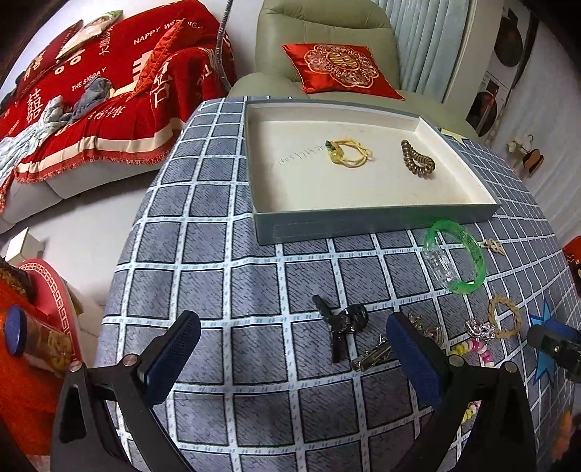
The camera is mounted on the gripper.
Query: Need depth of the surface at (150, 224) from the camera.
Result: About 6.4 in.
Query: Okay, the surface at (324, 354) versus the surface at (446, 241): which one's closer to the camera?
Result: Closer: the surface at (324, 354)
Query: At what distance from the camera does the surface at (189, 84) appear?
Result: Maybe 20.9 in.
